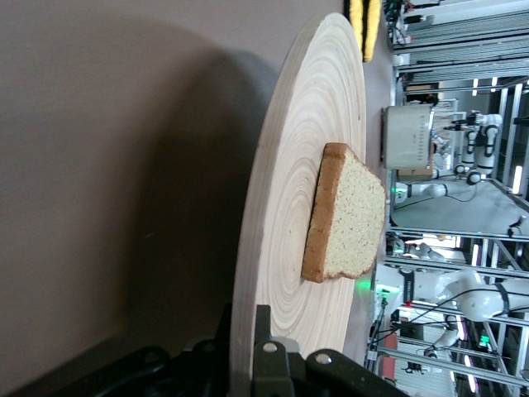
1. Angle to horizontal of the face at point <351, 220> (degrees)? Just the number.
13
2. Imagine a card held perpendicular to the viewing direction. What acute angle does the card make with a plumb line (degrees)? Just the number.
24
